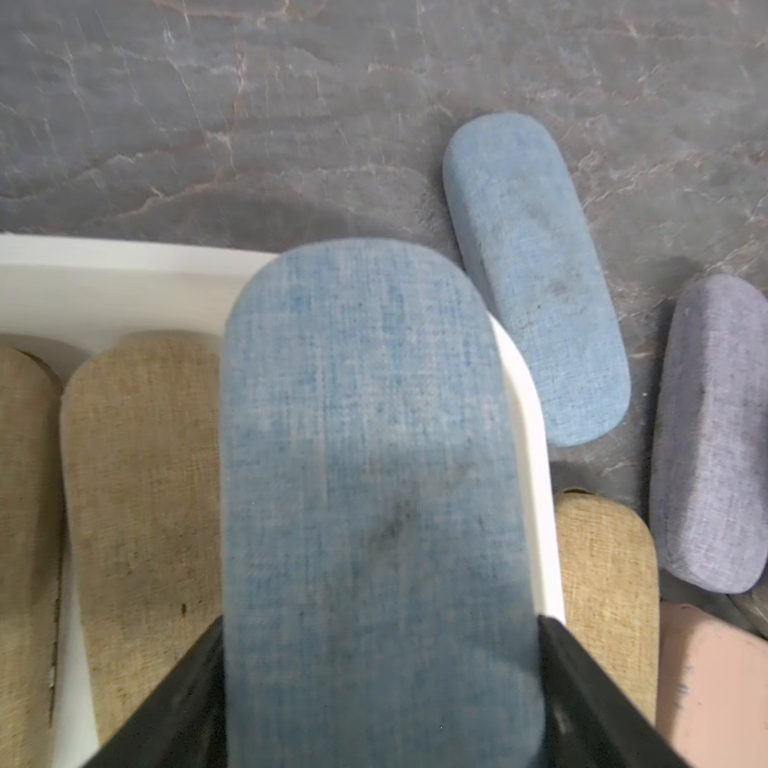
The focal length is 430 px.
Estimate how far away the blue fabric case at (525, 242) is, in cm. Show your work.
Physical span ≈ 15.7 cm
Edge pixels: (483, 117), (592, 440)
Span in the image = √((592 − 483)² + (440 − 117)²) = 341 px
Distance from the camera = focal length × physical span / span in the image = 430 × 15.7 / 341 = 19.8 cm
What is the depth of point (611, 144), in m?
0.272
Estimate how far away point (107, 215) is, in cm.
18.8
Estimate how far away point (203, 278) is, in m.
0.132
